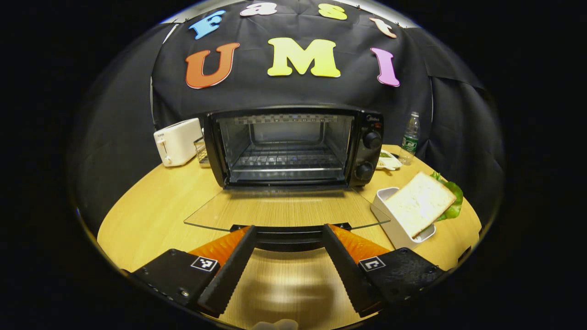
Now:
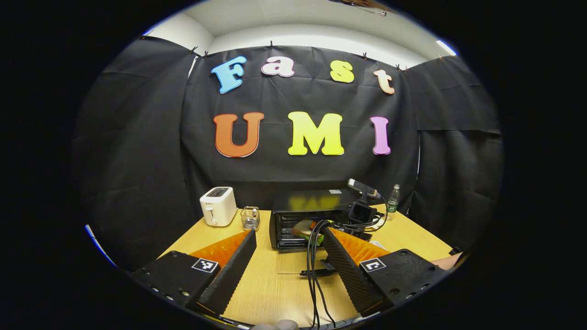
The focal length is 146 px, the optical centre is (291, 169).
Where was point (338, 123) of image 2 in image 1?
[330, 47]
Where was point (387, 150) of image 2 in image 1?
[395, 82]
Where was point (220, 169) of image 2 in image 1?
[189, 103]
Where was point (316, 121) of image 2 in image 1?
[303, 44]
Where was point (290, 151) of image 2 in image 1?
[270, 72]
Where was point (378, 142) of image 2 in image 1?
[383, 72]
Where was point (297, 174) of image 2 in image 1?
[279, 100]
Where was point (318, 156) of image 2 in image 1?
[307, 77]
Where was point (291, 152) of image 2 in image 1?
[271, 72]
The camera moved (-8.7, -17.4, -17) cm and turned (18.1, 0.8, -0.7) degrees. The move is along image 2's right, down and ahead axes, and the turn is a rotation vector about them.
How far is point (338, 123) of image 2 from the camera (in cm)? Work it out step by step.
Match in image 1: (330, 47)
Lens distortion: too large to triangulate
Depth by eye ≈ 76.7 cm
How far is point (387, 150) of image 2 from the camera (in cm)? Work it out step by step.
Match in image 1: (395, 82)
Lens distortion: too large to triangulate
Depth by eye ≈ 78.7 cm
